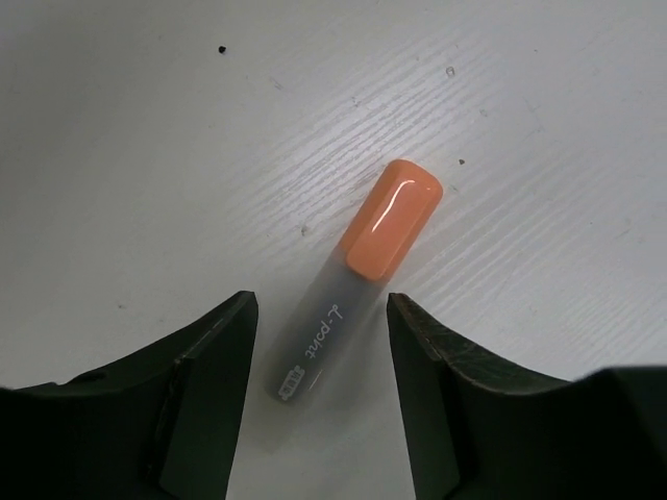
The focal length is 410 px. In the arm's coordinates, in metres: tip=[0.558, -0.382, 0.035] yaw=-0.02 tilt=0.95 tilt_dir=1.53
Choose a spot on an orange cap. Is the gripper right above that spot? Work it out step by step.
Orange cap: pixel (401, 202)
Where the gripper would land: (320, 300)
Offset right in the image: about 0.029 m
Offset up in the image: about 0.035 m
Image right, in the arm's axes = (cos(yaw), sin(yaw)) = (cos(-0.02), sin(-0.02)) = (1.000, -0.020)
Image up, in the arm's axes = (-sin(yaw), cos(yaw)) = (0.020, 1.000)
Move = offset right * image right + offset up * image up = 0.029 * (1.000, -0.020) + 0.035 * (0.020, 1.000) = (0.030, 0.034) m
New position = tip + move = (0.558, -0.382) + (0.030, 0.034) = (0.588, -0.348) m
Length of the move = sqrt(0.030^2 + 0.034^2) = 0.045 m
Lined up (within 0.02 m)? 0.045 >= 0.02, so no
